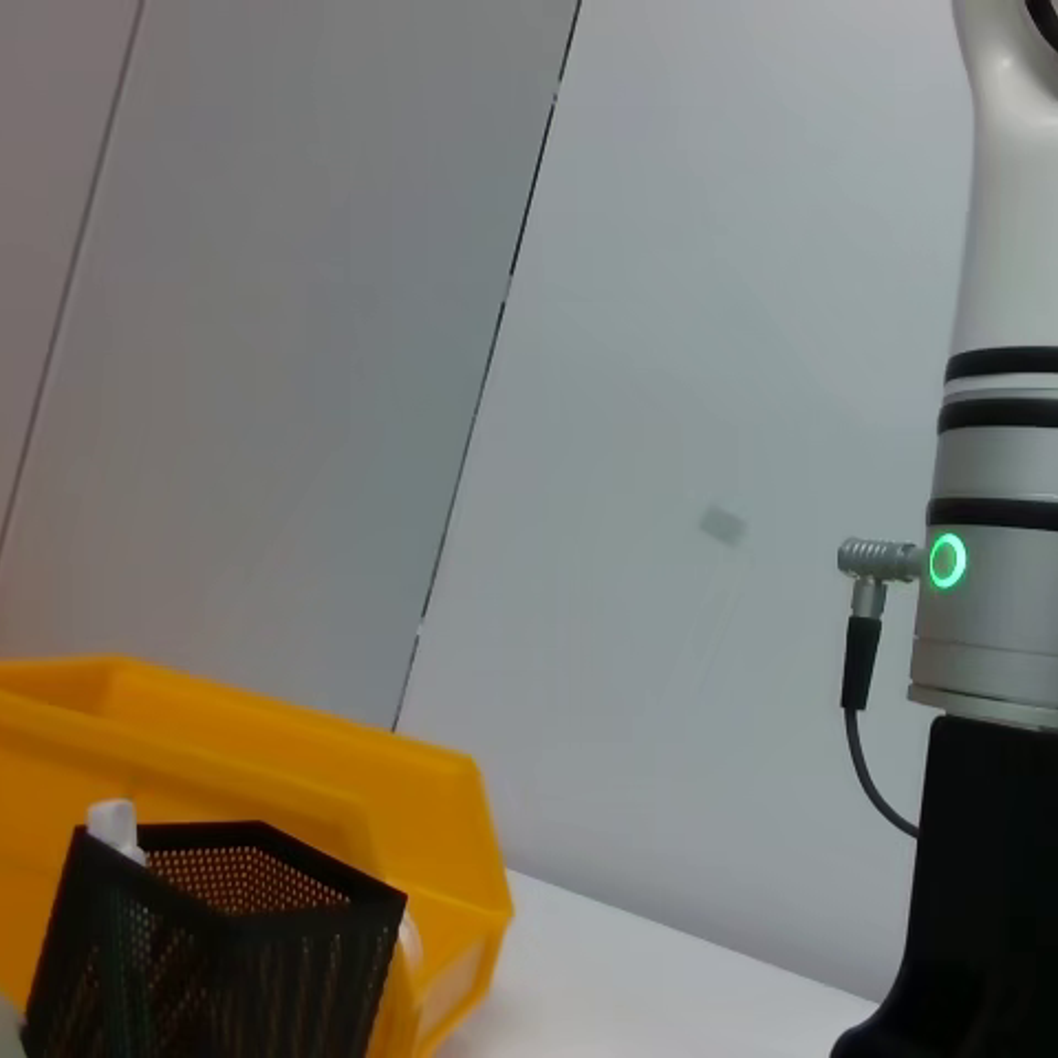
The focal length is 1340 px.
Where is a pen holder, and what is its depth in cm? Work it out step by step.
Position in the image: (206, 937)
Edges: (44, 935), (395, 949)
Size in pixels = √((395 - 44)² + (949 - 935)²) = 351 px
Actual size ≈ 9.8 cm
Depth = focal length × actual size / size in pixels = 1340 × 9.8 / 351 = 37.4 cm
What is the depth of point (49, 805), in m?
0.490
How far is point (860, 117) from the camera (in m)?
0.907
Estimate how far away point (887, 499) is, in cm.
88.4
